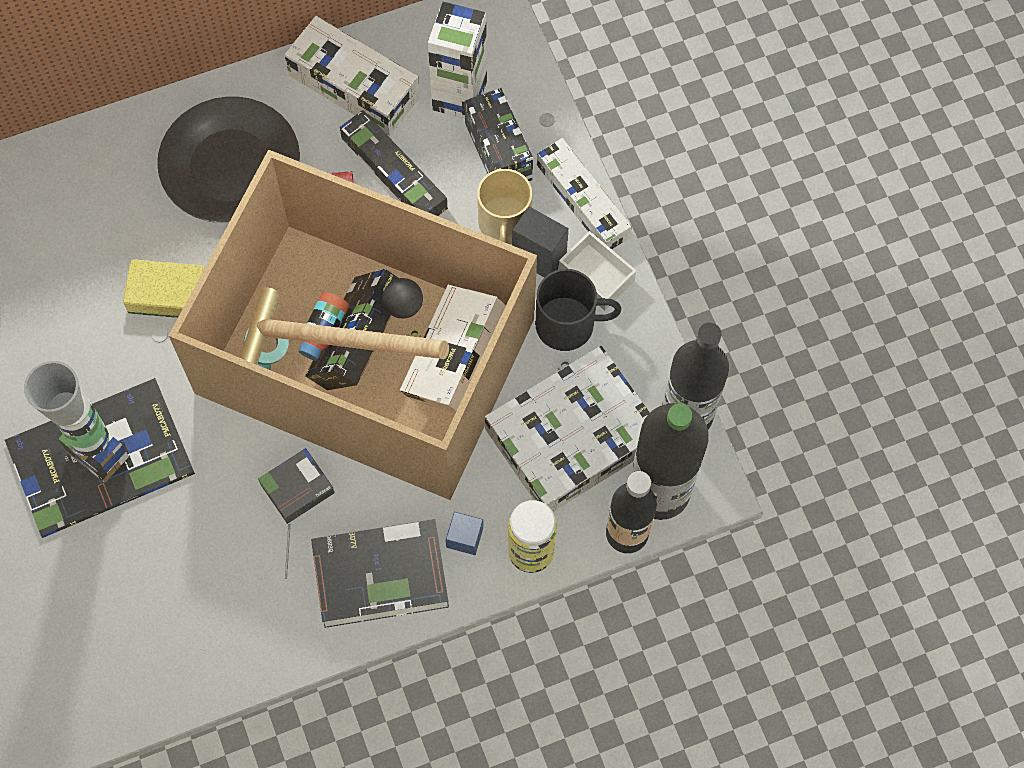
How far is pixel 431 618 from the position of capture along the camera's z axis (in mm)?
2491

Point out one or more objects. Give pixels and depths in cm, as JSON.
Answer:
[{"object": "mug", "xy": [568, 309], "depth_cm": 265.0}, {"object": "plate", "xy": [220, 154], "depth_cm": 273.6}]

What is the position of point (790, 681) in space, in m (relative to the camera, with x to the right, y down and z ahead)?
(0.504, 0.538, 3.296)

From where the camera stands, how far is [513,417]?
2533 millimetres

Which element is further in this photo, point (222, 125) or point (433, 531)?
point (222, 125)

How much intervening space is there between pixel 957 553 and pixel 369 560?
4.469ft

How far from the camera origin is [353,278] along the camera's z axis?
2.667 metres

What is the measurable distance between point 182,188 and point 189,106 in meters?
0.146

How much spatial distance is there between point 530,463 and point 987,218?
1513 millimetres

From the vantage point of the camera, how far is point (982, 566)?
11.069ft

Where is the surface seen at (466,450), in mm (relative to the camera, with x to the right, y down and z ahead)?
(-63, 92, 2514)

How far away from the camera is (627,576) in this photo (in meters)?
3.363

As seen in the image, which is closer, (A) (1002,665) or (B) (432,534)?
(B) (432,534)

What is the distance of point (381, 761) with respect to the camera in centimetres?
324.1

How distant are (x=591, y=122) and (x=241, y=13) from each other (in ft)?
3.795

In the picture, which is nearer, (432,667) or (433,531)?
(433,531)

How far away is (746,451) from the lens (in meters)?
3.451

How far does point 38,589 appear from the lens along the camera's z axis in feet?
8.208
